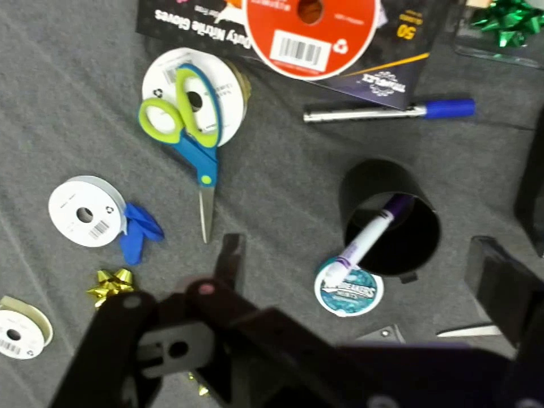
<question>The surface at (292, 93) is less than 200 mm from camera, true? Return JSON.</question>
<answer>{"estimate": false}</answer>
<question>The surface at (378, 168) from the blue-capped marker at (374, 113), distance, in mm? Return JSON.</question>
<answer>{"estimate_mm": 54}</answer>
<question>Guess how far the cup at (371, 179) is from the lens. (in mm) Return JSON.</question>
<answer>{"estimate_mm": 384}</answer>
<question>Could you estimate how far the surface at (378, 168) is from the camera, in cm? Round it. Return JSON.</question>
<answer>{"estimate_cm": 40}</answer>
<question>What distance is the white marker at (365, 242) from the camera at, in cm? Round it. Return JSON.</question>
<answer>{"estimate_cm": 35}</answer>
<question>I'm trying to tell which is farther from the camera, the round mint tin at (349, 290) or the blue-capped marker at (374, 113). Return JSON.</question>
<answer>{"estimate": "round mint tin"}</answer>
